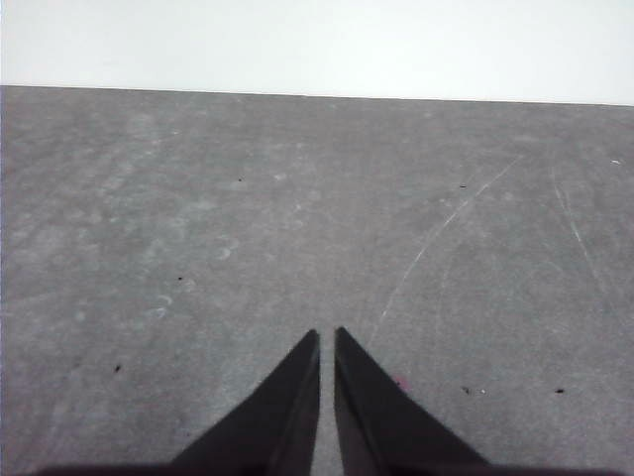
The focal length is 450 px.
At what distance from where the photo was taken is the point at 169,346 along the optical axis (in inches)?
10.52

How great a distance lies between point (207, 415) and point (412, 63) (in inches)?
22.81

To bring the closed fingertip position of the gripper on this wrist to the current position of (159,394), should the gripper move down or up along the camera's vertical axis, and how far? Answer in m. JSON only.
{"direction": "down", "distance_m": 0.054}

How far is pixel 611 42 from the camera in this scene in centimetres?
63.9

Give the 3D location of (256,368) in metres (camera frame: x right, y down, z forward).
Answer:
(-0.040, 0.075, 0.256)

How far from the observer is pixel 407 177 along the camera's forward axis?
18.42 inches

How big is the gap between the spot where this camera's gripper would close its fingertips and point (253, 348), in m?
0.156

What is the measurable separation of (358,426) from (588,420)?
21.2 cm

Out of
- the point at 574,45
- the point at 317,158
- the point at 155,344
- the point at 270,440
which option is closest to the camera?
the point at 270,440

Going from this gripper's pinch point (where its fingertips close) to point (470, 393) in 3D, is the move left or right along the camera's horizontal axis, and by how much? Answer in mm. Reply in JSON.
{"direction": "right", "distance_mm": 79}

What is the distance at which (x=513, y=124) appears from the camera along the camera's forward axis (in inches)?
24.12

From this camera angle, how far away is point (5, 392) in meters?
0.235

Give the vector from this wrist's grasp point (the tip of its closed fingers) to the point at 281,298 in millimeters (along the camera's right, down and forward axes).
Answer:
(-31, 13, 183)

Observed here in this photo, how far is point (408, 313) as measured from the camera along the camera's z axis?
0.978ft

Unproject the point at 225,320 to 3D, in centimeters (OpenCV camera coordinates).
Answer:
(-6.4, 5.4, 28.7)

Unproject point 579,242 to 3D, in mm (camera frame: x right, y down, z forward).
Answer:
(214, 5, 378)

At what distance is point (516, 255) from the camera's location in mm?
358

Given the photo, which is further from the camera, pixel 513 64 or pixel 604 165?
pixel 513 64

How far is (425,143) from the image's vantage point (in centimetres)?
54.6

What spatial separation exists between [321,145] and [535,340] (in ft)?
1.091

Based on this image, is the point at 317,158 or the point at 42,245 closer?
the point at 42,245

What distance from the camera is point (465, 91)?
680mm

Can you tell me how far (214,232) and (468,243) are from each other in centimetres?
21.0

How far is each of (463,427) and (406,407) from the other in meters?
0.172

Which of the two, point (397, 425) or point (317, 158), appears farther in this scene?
point (317, 158)

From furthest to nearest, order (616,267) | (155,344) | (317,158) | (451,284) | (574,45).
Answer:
(574,45), (317,158), (616,267), (451,284), (155,344)

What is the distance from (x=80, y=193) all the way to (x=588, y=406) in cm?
42.4
